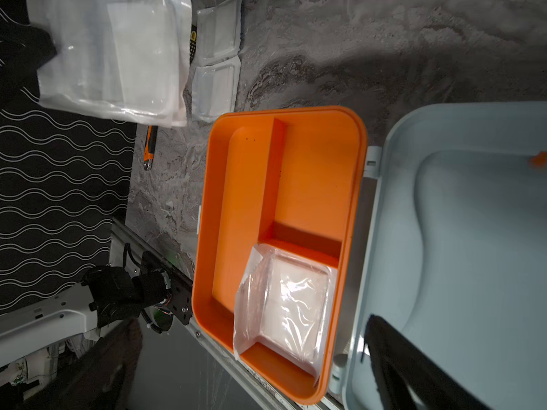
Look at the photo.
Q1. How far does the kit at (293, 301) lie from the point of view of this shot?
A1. 21.3 centimeters

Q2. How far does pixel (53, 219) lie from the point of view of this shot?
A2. 54.8 centimeters

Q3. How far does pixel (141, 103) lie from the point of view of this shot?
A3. 19.3 centimeters

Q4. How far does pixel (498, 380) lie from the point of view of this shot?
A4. 16.0 centimeters

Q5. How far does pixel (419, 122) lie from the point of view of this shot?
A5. 15.8 centimeters

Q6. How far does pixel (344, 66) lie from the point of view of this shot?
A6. 29.2 centimeters

